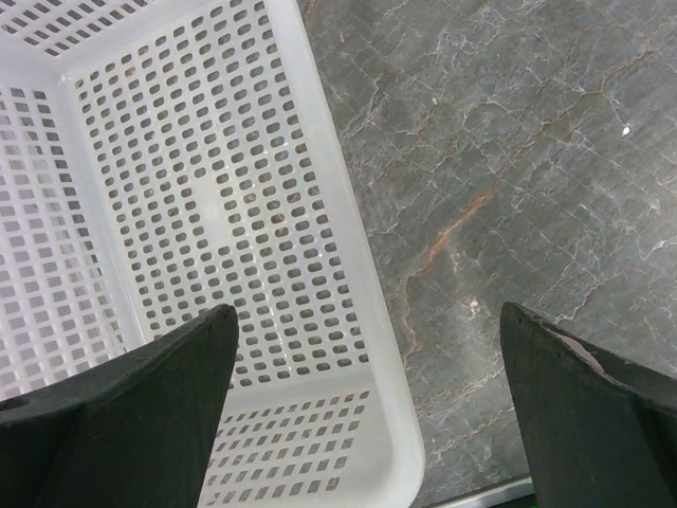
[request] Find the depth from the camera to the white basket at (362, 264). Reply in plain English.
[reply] I'd say 18.7 centimetres.
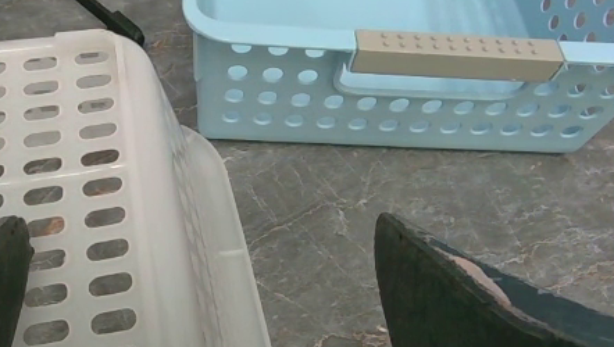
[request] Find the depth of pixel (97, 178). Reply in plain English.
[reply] I'd say 15.3 centimetres.
